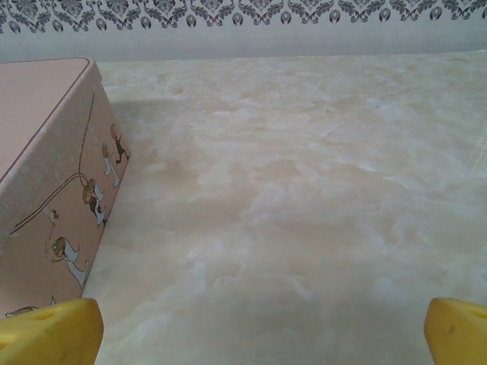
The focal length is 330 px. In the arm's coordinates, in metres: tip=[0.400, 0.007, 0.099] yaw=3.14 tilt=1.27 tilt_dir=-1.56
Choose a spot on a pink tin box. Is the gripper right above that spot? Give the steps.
Pink tin box: pixel (44, 171)
Going straight down, the gripper lands: below the image
Offset right in the image ~ -0.115 m
Offset up in the image ~ 0.088 m
Image right, in the arm's axes = (cos(yaw), sin(yaw)) = (cos(3.14), sin(3.14)) = (-1.000, 0.002)
Image up, in the arm's axes = (-sin(yaw), cos(yaw)) = (-0.002, -1.000)
Move = offset right * image right + offset up * image up = -0.115 * (-1.000, 0.002) + 0.088 * (-0.002, -1.000) = (0.115, -0.088) m
Target = tip + move = (0.400, 0.007) + (0.115, -0.088) = (0.515, -0.081) m
Distance to move = sqrt(0.115**2 + (-0.088)**2) = 0.145 m
Lined up (within 0.02 m)? 0.145 >= 0.02, so no
